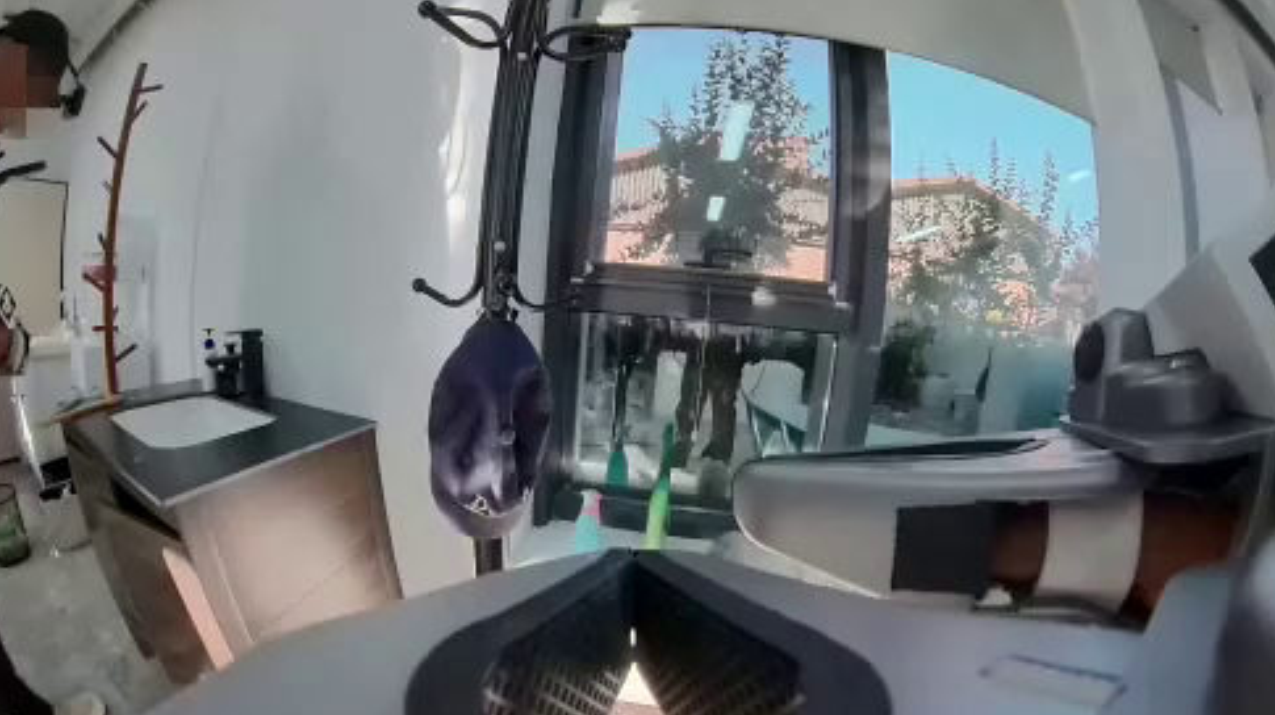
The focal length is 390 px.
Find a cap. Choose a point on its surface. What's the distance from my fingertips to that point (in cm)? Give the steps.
Where the fingertips would meet: pixel (650, 544), depth ≈ 11.0 cm
Cap: pixel (492, 403), depth ≈ 33.7 cm
Ahead = object depth − fingertip depth = 33.7 − 11.0 = 22.7 cm
Right of the fingertips ≈ -12.2 cm
Down from the fingertips ≈ -1.7 cm
Total distance = √(ahead² + right² + down²) = √(22.7² + (-12.2)² + (-1.7)²) = 25.8 cm
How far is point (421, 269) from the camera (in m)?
0.727
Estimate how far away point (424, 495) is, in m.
0.798
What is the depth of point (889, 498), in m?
0.075
